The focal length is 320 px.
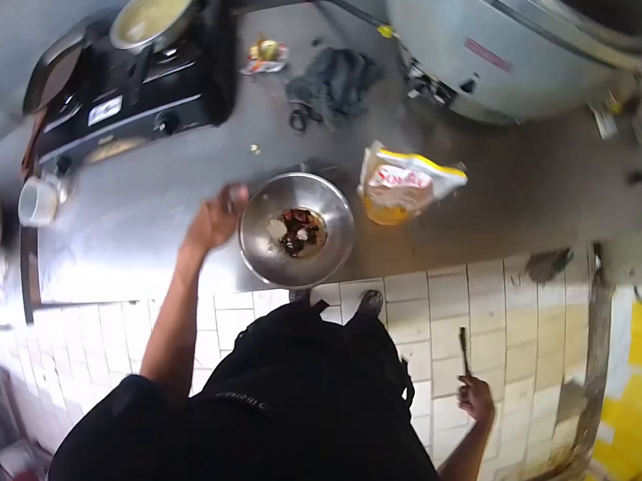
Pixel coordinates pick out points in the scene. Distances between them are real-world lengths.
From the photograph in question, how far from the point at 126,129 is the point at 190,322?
0.458 meters

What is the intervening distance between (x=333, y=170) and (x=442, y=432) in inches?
53.59

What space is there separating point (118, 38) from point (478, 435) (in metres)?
1.062

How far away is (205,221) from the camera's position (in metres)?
0.443

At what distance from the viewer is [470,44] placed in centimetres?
32.0

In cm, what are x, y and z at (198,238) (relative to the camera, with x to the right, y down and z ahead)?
(-17.3, -0.2, 42.5)

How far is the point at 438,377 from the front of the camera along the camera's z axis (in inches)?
50.31

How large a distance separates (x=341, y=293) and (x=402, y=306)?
0.271 meters

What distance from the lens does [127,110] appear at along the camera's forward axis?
1.817 ft

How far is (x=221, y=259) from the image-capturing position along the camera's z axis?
1393mm

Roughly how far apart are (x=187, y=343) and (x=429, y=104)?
642 mm

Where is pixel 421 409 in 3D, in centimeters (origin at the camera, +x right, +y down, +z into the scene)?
(45.3, 78.9, 127.8)

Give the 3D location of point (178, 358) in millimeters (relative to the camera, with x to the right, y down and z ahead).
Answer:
(-207, 168, 402)

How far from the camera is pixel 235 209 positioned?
0.492 m

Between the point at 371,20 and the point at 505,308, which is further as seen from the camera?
the point at 505,308

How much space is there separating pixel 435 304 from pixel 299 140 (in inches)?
40.49

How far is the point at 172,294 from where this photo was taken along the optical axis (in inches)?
15.75

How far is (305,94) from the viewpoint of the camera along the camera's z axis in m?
0.589

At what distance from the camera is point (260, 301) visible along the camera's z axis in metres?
1.401
